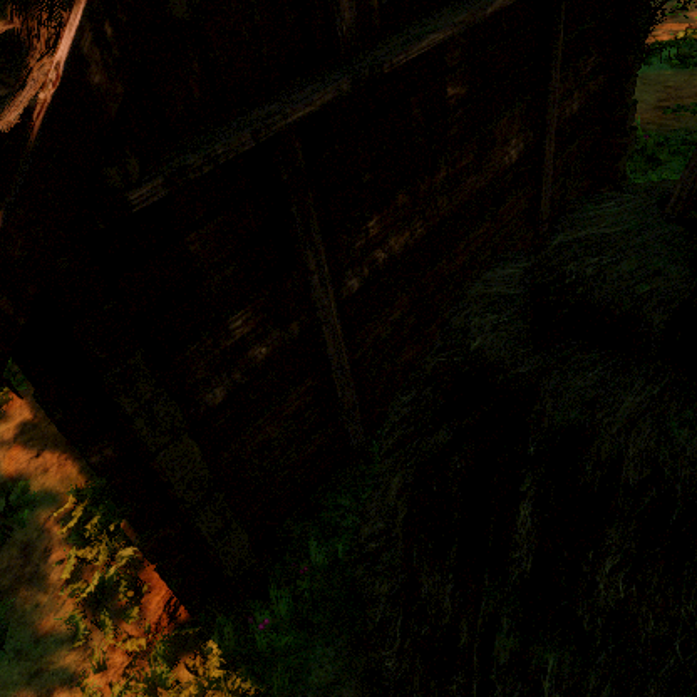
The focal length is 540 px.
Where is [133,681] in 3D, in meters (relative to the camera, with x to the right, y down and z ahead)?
(-1.78, 2.68, 4.39)

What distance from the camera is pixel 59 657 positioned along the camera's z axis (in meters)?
4.69

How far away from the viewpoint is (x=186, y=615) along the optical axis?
488 centimetres

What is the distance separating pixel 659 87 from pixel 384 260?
10639 mm

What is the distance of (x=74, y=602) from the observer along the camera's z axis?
5.13m

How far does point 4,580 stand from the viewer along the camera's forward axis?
17.7ft

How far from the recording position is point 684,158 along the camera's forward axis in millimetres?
9548

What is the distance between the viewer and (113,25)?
2.37m

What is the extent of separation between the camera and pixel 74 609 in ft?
16.4

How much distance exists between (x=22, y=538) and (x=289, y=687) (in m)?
3.69

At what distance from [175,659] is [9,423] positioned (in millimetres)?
4592

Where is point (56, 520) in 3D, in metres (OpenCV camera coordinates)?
(-3.31, 1.91, 5.87)

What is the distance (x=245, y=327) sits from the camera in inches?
158

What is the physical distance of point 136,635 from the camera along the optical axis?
4.80 metres

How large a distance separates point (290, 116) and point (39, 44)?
4.92ft

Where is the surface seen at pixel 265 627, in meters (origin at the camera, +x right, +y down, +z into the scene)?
(-0.68, 2.17, 4.30)
